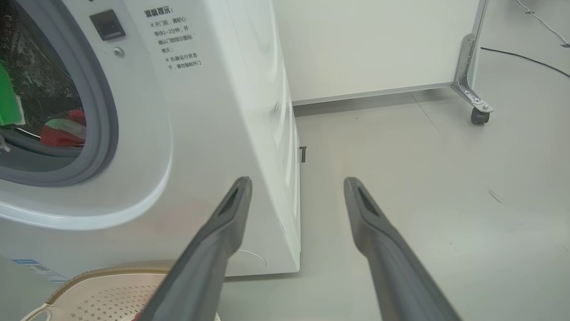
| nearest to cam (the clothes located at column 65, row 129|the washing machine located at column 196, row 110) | the washing machine |
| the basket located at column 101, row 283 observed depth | 38.6 cm |
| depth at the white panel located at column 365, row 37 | 72.2 cm |
